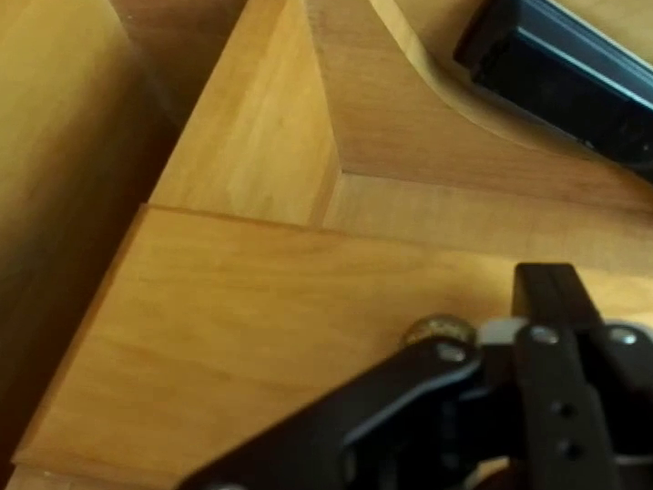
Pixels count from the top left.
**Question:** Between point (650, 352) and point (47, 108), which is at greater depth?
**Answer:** Point (47, 108)

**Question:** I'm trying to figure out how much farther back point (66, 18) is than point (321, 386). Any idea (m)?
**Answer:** Approximately 0.156 m

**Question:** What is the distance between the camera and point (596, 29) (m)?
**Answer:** Approximately 0.288 m

